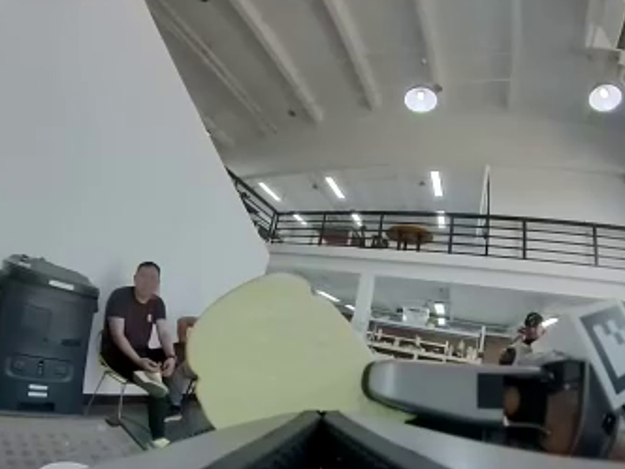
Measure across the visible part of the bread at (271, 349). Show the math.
Physical size ~ 11.5 cm
Opposite edges: (188, 353), (365, 345)
Size in the image = sqrt((365 - 188)**2 + (353 - 345)**2) = 177 px
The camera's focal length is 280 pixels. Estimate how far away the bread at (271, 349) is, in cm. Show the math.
Depth = focal length * physical size / size in the image = 280 * 11.5 / 177 = 18.2 cm
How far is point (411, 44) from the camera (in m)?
4.488
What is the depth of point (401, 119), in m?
6.041
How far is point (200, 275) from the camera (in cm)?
296.9
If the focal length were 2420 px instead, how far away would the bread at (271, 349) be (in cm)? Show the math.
Depth = focal length * physical size / size in the image = 2420 * 11.5 / 177 = 157.2 cm
